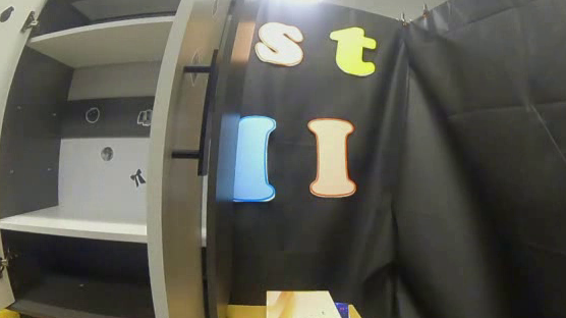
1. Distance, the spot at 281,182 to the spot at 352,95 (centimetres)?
49.2
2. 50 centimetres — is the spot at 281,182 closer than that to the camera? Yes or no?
No
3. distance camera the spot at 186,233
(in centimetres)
38.6
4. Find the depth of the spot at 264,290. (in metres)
0.994
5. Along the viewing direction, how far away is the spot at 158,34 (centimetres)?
64.3
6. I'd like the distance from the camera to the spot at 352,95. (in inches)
48.5
